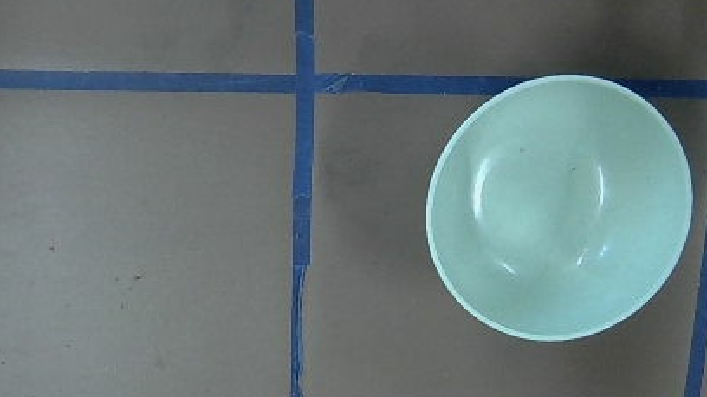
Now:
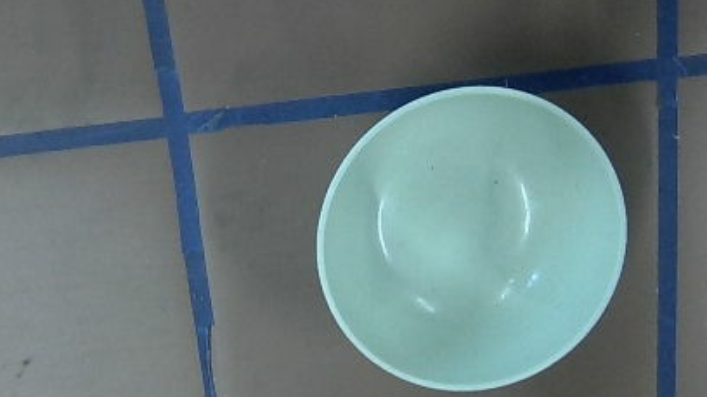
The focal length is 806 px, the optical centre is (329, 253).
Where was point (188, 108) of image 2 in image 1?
[318, 70]
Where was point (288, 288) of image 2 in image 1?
[379, 240]
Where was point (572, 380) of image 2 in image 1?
[615, 355]
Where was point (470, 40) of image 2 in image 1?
[569, 43]
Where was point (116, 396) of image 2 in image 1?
[212, 318]
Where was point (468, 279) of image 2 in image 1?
[539, 251]
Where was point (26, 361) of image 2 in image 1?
[138, 276]
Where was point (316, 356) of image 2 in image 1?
[394, 305]
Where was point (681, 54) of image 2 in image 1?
out of view
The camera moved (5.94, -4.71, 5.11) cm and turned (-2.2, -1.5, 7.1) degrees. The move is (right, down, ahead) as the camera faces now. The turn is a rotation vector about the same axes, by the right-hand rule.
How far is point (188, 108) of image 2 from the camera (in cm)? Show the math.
Same point in image 1: (318, 70)
Lens distortion: small
Without the rotation = (318, 70) rotated by (2.2, 1.5, -7.1) degrees = (314, 39)
Disparity in x = 314 − 188 = 126 px
Pixels from centre = 314 − 329 = -15 px
Depth = (focal length × move right − pixels from centre × move ahead) / disparity = (806 × 5.94 − (-15) × 5.11) / 126 = (4787.64 − (-76.65)) / 126 = 4864.29 / 126 = 38.6 cm
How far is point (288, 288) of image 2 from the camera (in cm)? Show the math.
Same point in image 1: (379, 240)
Lens distortion: small
Without the rotation = (379, 240) rotated by (2.2, 1.5, -7.1) degrees = (396, 202)
Disparity in x = 396 − 288 = 108 px
Pixels from centre = 396 − 329 = 67 px
Depth = (focal length × move right − pixels from centre × move ahead) / disparity = (806 × 5.94 − 67 × 5.11) / 108 = (4787.64 − 342.37) / 108 = 4445.27 / 108 = 41.2 cm
